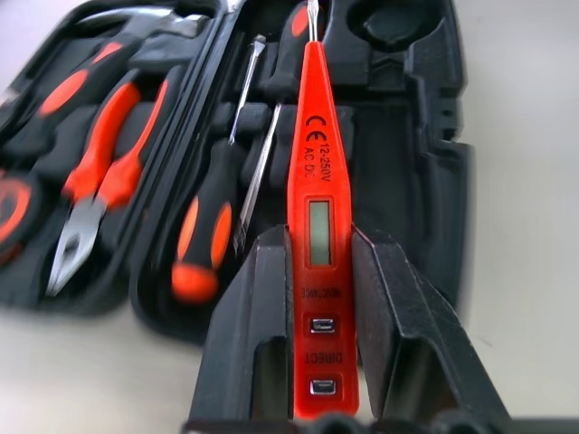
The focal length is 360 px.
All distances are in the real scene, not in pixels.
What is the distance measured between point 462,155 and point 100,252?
0.17 m

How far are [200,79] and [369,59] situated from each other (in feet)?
0.32

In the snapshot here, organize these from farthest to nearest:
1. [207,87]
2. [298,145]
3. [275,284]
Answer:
[207,87] → [298,145] → [275,284]

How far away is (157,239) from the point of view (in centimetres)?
16.6

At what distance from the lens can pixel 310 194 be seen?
3.74 inches

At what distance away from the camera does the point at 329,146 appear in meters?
0.10

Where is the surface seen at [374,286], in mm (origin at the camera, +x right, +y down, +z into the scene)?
(16, 13, 70)

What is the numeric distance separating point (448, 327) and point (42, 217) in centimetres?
20.6

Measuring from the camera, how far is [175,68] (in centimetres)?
22.1

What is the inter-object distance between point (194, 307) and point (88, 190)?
0.290 feet

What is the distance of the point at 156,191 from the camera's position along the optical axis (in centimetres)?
17.8

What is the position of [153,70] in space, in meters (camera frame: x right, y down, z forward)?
(-0.088, -0.096, 0.229)

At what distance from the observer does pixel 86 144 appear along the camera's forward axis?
0.670 feet

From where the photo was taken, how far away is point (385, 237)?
86mm

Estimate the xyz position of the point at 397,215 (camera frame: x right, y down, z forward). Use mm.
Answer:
(51, -2, 170)

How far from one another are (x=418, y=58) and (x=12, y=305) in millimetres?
236

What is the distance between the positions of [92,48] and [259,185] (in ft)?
0.60

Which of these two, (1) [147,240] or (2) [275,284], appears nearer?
(2) [275,284]

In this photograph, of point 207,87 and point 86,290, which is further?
point 207,87

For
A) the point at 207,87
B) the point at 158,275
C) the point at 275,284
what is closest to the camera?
the point at 275,284

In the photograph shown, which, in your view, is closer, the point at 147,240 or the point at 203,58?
the point at 147,240

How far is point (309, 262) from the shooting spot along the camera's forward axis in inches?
3.65

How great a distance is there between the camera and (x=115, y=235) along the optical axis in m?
0.17
